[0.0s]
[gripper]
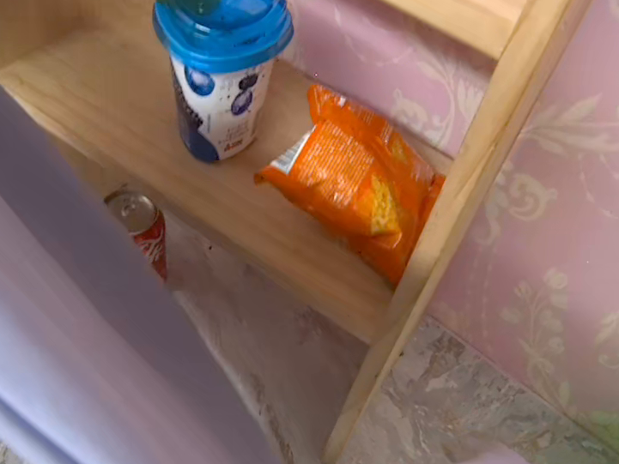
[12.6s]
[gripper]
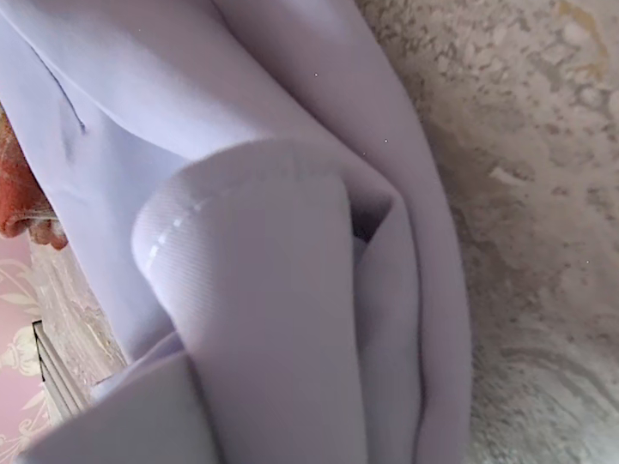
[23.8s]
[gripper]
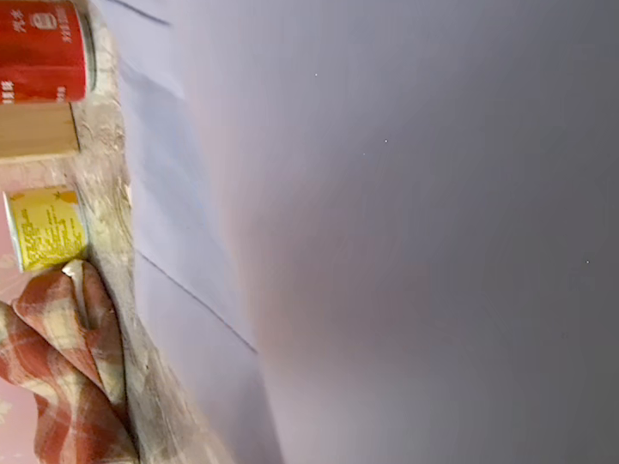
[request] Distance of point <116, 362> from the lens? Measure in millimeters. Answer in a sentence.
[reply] Point <116, 362> sits 516 mm from the camera.
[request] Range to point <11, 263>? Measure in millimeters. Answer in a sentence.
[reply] Looking through the camera, point <11, 263> is about 754 mm away.
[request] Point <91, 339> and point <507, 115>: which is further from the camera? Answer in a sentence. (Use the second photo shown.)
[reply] Comparing point <507, 115> and point <91, 339>, the more distant object is point <91, 339>.
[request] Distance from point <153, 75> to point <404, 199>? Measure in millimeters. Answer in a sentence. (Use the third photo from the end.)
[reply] The direct distance between point <404, 199> and point <153, 75> works out to 259 mm.
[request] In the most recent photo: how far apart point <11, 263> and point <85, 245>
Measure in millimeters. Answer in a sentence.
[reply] Taking depth into account, point <11, 263> and point <85, 245> are 243 mm apart.
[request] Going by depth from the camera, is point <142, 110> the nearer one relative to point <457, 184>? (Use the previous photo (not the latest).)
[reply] no
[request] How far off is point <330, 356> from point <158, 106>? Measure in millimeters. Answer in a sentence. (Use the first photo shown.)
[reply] From point <158, 106> to point <330, 356> it is 302 mm.
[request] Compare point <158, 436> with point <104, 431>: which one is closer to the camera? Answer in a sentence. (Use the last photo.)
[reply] Between point <104, 431> and point <158, 436>, the nearer to the camera turns out to be point <158, 436>.
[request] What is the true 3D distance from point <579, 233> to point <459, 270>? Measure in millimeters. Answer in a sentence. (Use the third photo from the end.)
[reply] Measured point to point, point <579, 233> and point <459, 270> are 140 mm apart.
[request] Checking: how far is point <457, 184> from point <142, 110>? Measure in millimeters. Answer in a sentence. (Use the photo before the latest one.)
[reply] A straight line from point <457, 184> to point <142, 110> would be 92 mm long.
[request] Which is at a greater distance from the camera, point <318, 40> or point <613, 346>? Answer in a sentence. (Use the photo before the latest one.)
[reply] Of point <318, 40> and point <613, 346>, the more distant from the viewpoint is point <318, 40>.
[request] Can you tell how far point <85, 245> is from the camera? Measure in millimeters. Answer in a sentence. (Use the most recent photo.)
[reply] The estimated depth of point <85, 245> from the camera is 577 mm.
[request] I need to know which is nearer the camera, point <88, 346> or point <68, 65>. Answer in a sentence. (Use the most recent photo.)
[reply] Measured from the camera, the closer of point <88, 346> and point <68, 65> is point <68, 65>.
